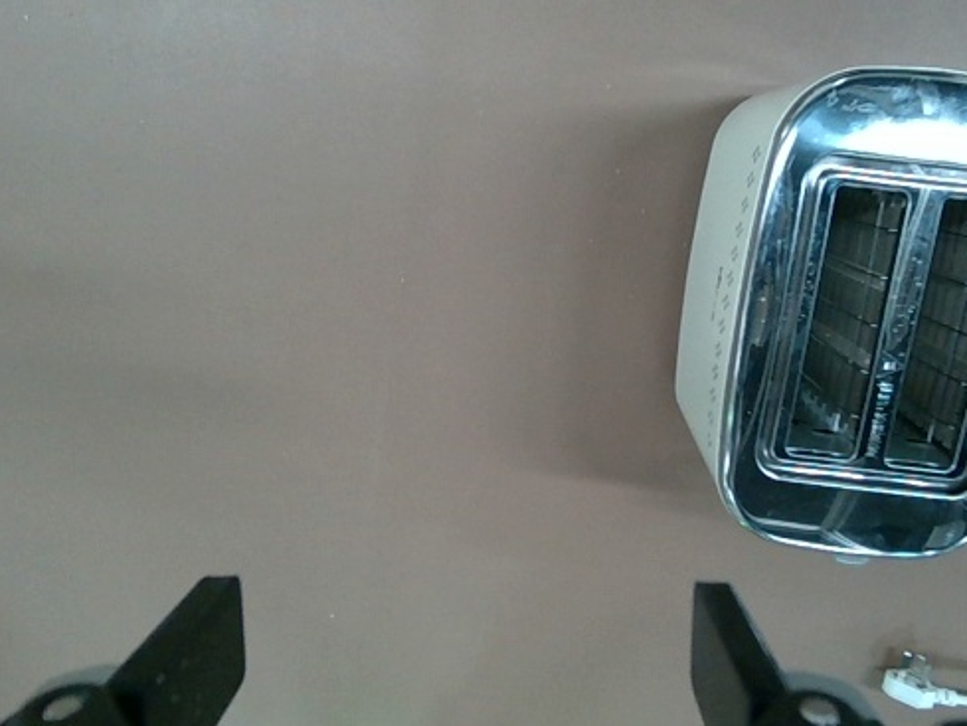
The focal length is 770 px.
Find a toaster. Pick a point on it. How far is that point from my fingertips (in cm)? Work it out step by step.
Where the fingertips would meet: at (474, 598), depth ~ 16.4 cm
Toaster: at (882, 238), depth ~ 38.2 cm
Forward = object depth - fingertip depth = 38.2 - 16.4 = 21.8 cm
Right of the fingertips ~ 19.0 cm
Down from the fingertips ~ -10.1 cm
Total distance = sqrt(forward**2 + right**2 + down**2) = sqrt(21.8**2 + 19.0**2 + (-10.1)**2) = 30.6 cm
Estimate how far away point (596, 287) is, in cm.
56.5
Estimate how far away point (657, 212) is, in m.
0.552
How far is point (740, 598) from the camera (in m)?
0.613
